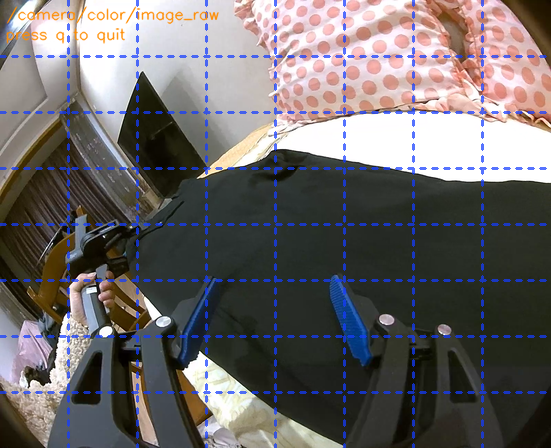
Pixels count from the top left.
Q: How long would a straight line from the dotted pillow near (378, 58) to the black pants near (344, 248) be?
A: 33.7 centimetres
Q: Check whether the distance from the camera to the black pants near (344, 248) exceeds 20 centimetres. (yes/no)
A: no
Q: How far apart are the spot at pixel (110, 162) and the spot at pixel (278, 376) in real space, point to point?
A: 312.4 centimetres
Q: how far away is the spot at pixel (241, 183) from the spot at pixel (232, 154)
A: 29.0 centimetres
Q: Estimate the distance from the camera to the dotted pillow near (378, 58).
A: 24.5 centimetres
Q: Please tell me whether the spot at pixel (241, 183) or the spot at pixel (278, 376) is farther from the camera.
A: the spot at pixel (241, 183)
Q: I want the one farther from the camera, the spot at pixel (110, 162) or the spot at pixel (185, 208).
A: the spot at pixel (110, 162)
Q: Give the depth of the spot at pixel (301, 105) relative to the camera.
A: 41.3 centimetres
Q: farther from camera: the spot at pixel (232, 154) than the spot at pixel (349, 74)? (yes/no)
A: yes
